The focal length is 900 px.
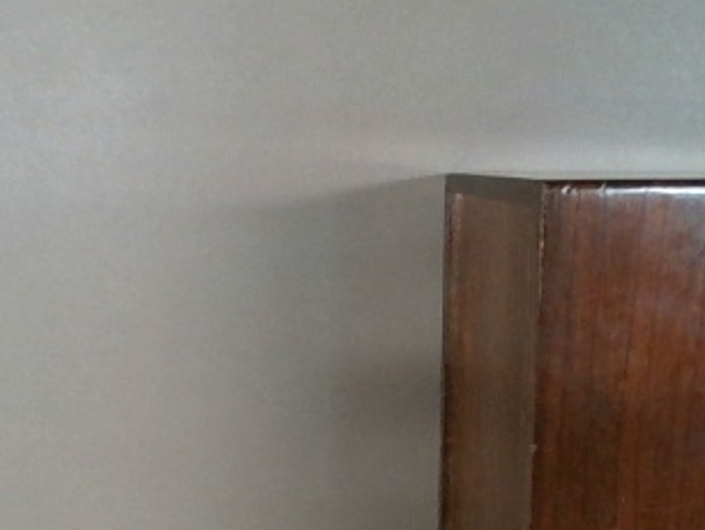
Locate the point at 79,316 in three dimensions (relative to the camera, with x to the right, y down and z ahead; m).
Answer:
(-0.180, 0.034, 0.574)

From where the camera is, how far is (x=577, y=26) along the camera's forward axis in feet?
1.909

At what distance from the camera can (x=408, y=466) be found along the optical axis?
23.80 inches

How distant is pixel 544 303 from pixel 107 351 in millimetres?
314

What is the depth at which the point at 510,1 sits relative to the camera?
22.69 inches

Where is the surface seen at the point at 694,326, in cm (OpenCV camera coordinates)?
(14.4, 2.6, 38.9)

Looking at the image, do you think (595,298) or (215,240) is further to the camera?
(215,240)

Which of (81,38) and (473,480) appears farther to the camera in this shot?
(81,38)

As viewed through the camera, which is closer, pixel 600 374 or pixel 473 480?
pixel 600 374

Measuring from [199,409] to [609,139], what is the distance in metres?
0.319

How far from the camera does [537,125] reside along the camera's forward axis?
1.924 ft

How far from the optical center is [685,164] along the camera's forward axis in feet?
1.962

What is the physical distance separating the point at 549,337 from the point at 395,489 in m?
0.258

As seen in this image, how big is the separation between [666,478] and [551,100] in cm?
27.4

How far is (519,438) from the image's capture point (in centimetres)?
40.8

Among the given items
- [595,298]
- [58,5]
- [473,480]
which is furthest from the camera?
[58,5]

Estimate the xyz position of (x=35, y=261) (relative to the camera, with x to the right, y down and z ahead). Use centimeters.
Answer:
(-20.6, -0.2, 56.8)

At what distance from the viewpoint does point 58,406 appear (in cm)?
57.9

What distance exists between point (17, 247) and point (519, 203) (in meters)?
0.330

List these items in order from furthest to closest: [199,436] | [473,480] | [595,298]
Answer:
[199,436] > [473,480] > [595,298]

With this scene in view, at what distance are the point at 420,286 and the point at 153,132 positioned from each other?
19.9 cm

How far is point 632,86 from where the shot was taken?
0.589 meters

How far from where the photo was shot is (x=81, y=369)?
578mm
